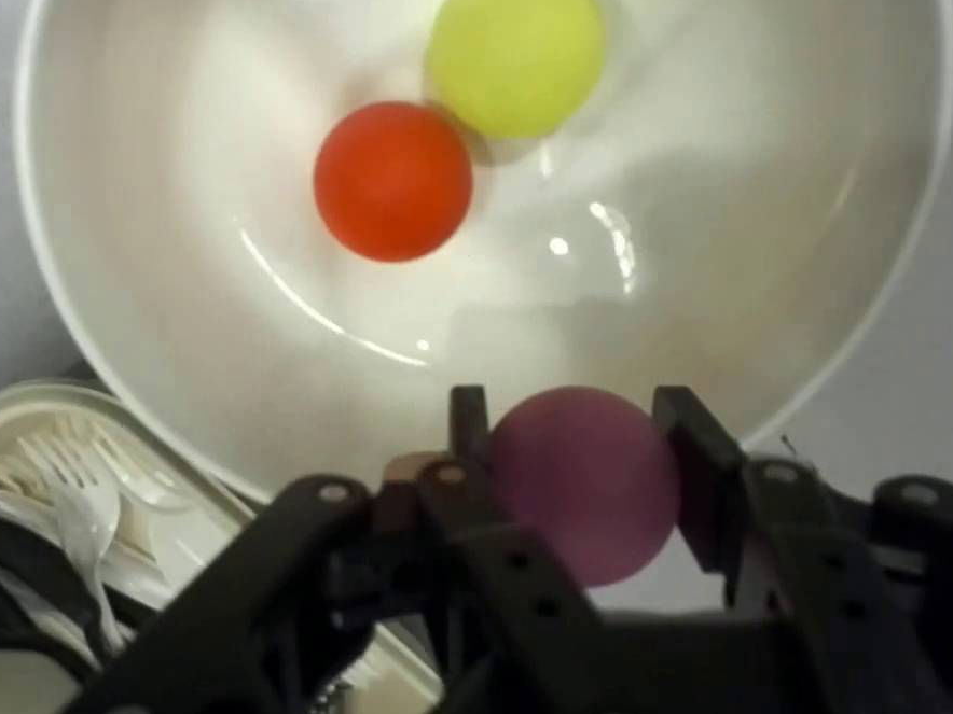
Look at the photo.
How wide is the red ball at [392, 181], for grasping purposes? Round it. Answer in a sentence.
The breadth of the red ball at [392, 181] is about 4 cm.
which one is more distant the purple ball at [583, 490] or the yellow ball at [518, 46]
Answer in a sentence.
Comparing the yellow ball at [518, 46] and the purple ball at [583, 490], the more distant object is the yellow ball.
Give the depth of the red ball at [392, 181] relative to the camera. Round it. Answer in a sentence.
From the look of it, the red ball at [392, 181] is 19 cm from the camera.
